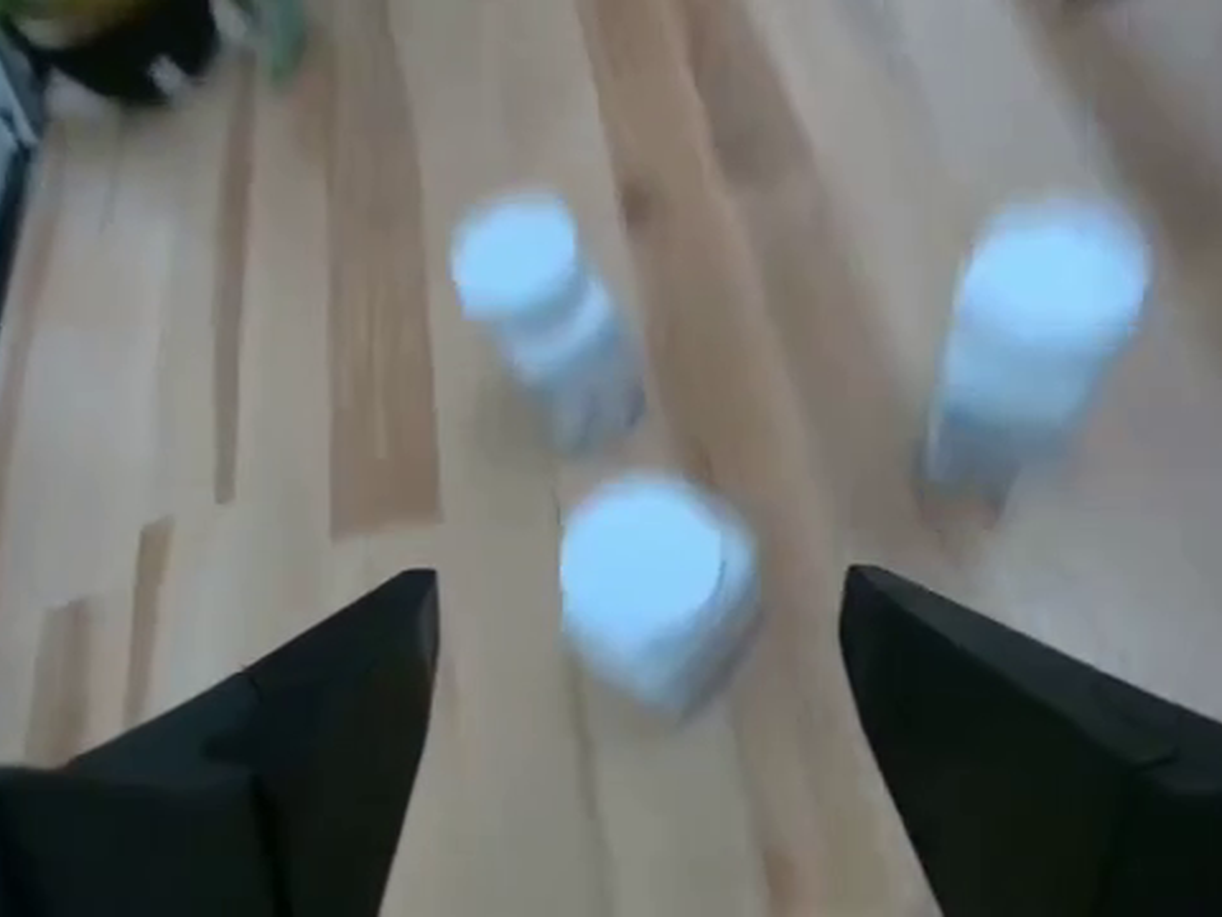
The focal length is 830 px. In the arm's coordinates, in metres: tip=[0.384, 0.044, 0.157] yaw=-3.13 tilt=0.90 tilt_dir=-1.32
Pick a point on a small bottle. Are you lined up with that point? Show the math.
Small bottle: at (655, 571)
Going straight down, the gripper lands at: (763, 782)
Offset right in the image ≈ -0.013 m
Offset up in the image ≈ 0.035 m
Image right, in the arm's axes = (cos(yaw), sin(yaw)) = (cos(-3.13), sin(-3.13)) = (-1.000, -0.012)
Image up, in the arm's axes = (-sin(yaw), cos(yaw)) = (0.012, -1.000)
Move = offset right × image right + offset up × image up = -0.013 × (-1.000, -0.012) + 0.035 × (0.012, -1.000) = (0.013, -0.035) m
Target = tip + move = (0.384, 0.044) + (0.013, -0.035) = (0.397, 0.009) m
Length of the move = √(0.013² + (-0.035)²) = 0.037 m
Lined up (within 0.02 m)? 0.037 ≥ 0.02, so no
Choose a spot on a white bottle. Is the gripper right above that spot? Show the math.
White bottle: at (533, 291)
Going straight down, the gripper lands at: (763, 782)
Offset right in the image ≈ -0.043 m
Offset up in the image ≈ 0.121 m
Image right, in the arm's axes = (cos(yaw), sin(yaw)) = (cos(-3.13), sin(-3.13)) = (-1.000, -0.012)
Image up, in the arm's axes = (-sin(yaw), cos(yaw)) = (0.012, -1.000)
Move = offset right × image right + offset up × image up = -0.043 × (-1.000, -0.012) + 0.121 × (0.012, -1.000) = (0.044, -0.120) m
Target = tip + move = (0.384, 0.044) + (0.044, -0.120) = (0.428, -0.076) m
Length of the move = √(0.044² + (-0.120)²) = 0.128 m
Lined up (within 0.02 m)? 0.128 ≥ 0.02, so no
